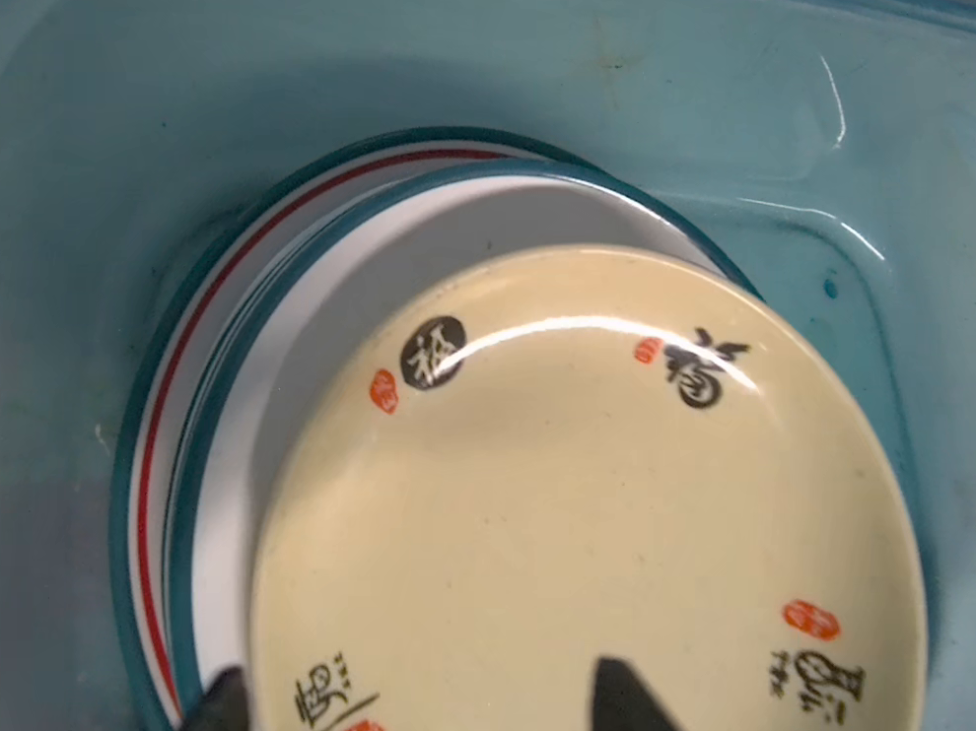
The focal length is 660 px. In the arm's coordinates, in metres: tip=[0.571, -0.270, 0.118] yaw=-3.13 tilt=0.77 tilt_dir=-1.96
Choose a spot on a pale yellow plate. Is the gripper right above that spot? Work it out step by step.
Pale yellow plate: at (591, 468)
Spot straight below the gripper: (344, 606)
Gap right in the picture: about 0.063 m
Gap up in the picture: about 0.025 m
Picture right, in the arm's axes = (cos(yaw), sin(yaw)) = (cos(-3.13), sin(-3.13)) = (-1.000, -0.012)
Picture up, in the arm's axes = (-sin(yaw), cos(yaw)) = (0.012, -1.000)
Move = gap right * picture right + gap up * picture up = 0.063 * (-1.000, -0.012) + 0.025 * (0.012, -1.000) = (-0.063, -0.026) m
Goal = tip + move = (0.571, -0.270) + (-0.063, -0.026) = (0.508, -0.296) m
Distance to move = sqrt((-0.063)^2 + (-0.026)^2) = 0.068 m
Lined up (within 0.02 m)? 0.068 >= 0.02, so no
